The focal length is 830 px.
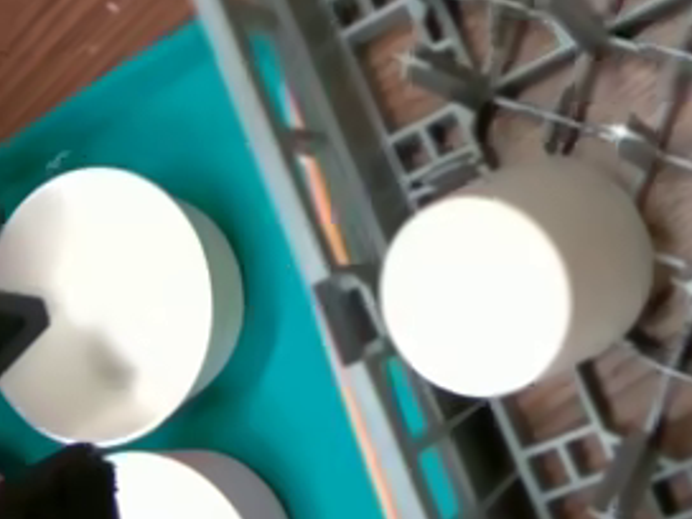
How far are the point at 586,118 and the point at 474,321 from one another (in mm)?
137

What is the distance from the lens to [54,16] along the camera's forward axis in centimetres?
46.3

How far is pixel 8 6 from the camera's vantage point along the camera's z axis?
0.478 meters

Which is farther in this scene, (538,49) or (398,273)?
(538,49)

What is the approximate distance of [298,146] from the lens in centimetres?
29.5

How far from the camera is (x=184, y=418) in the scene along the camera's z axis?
429mm

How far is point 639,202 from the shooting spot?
0.322 m

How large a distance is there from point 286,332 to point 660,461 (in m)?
0.178

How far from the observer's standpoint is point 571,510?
0.339 m

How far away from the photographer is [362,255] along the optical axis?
0.299 meters

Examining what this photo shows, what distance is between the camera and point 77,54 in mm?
457

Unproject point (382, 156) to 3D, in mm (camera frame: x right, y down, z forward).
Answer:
(17, -44, 353)

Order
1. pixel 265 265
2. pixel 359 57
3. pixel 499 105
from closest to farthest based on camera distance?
pixel 499 105 → pixel 359 57 → pixel 265 265

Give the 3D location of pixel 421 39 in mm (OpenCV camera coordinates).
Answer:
(33, -96, 355)

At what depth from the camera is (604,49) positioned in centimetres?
32.2

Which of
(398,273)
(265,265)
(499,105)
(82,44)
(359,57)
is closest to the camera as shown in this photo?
(398,273)

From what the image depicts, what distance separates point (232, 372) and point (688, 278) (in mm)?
218

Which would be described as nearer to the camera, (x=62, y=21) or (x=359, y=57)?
(x=359, y=57)

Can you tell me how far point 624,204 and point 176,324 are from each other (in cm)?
21.4

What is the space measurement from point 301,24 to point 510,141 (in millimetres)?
99

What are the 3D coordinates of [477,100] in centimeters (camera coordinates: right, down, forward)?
(5.5, -6.6, 33.4)

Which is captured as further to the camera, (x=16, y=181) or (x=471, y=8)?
(x=16, y=181)

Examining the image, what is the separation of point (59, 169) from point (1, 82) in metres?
0.067
